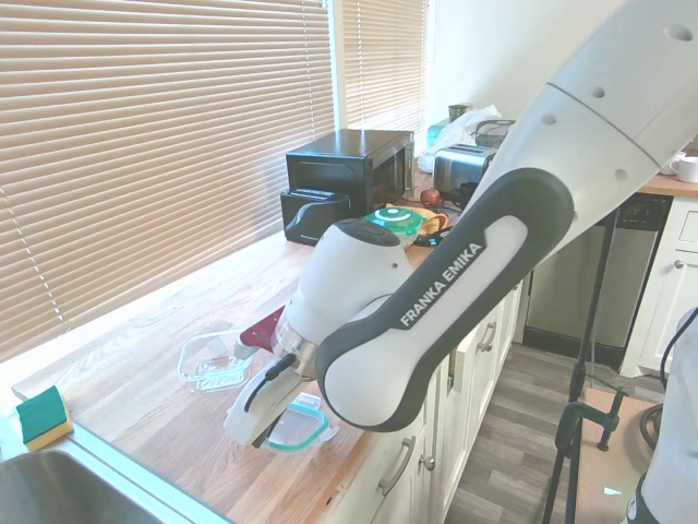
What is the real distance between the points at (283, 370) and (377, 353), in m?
0.166
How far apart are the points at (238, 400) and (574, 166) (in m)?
0.375
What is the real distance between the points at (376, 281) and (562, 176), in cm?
19.4
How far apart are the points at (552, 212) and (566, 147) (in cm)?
5.1
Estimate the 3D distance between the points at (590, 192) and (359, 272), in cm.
20.7
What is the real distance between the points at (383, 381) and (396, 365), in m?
0.017
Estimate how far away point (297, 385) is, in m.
0.514
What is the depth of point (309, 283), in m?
0.445
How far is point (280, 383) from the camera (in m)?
0.457
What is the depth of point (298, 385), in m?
0.517
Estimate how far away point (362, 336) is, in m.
0.348
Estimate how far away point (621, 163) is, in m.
0.302
